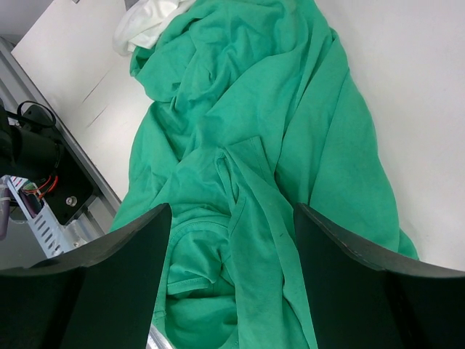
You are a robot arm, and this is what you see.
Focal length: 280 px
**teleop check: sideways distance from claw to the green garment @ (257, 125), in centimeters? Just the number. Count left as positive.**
-2.6

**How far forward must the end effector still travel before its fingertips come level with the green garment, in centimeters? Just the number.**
14.9

